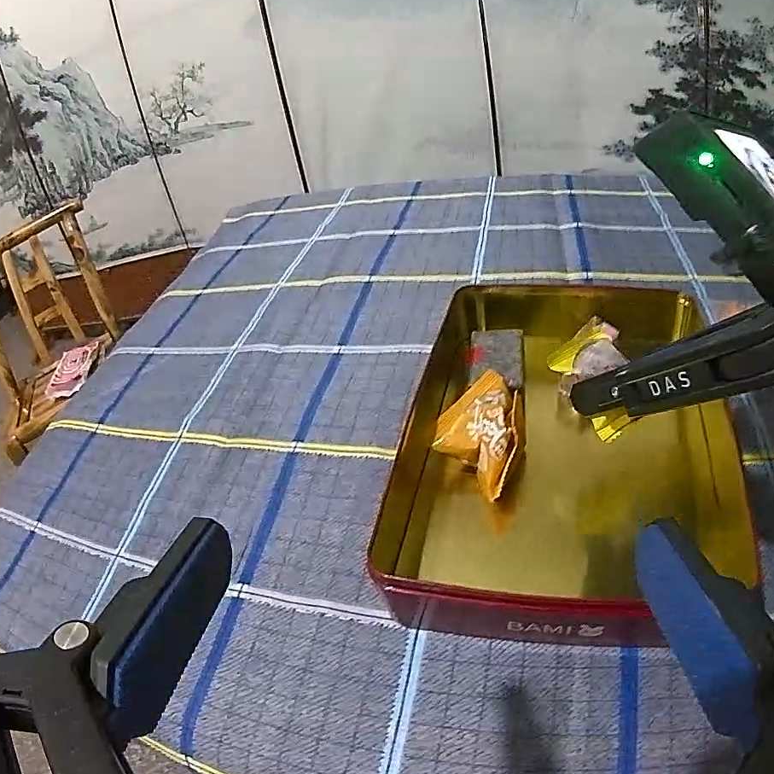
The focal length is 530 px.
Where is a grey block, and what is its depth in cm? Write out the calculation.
Position in the image: (496, 352)
Edges: (468, 359), (523, 359)
Size in pixels = 523 - 468 = 55 px
Physical size ≈ 3.6 cm
Depth = focal length × physical size / size in pixels = 530 × 3.6 / 55 = 34.7 cm
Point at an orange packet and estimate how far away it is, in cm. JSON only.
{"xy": [485, 425], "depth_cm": 28.8}
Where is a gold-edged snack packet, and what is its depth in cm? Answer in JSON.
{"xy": [596, 352], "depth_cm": 31.7}
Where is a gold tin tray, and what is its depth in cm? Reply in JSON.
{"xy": [729, 472], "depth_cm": 24.0}
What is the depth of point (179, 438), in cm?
37.0
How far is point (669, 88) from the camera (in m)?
0.958
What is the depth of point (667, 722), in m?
0.182
